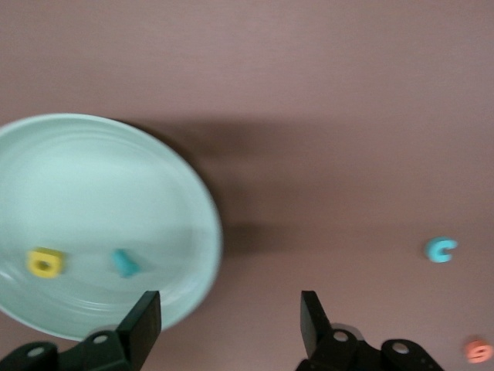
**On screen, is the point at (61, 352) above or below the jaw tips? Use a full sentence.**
In the 2D image, the point at (61, 352) is below the jaw tips.

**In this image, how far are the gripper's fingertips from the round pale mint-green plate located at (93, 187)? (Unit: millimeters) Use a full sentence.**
The round pale mint-green plate located at (93, 187) lies roughly 151mm from the fingertips.

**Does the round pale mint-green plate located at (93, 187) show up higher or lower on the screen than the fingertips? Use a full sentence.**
In the photo, the round pale mint-green plate located at (93, 187) appears higher than the fingertips.

